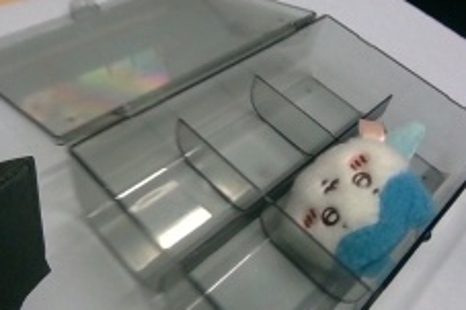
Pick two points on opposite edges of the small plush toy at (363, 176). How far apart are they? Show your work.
True size ≈ 4.9 cm
Opposite edges: (333, 148), (414, 226)
Size in pixels = √((414 - 333)² + (226 - 148)²) = 112 px
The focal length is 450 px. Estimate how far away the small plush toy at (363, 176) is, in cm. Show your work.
Depth = focal length × true size / size in pixels = 450 × 4.9 / 112 = 19.7 cm
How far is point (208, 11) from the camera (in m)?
0.328
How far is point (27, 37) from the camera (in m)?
0.278
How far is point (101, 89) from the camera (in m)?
0.262
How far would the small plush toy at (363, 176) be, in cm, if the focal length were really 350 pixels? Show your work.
Depth = focal length × true size / size in pixels = 350 × 4.9 / 112 = 15.3 cm
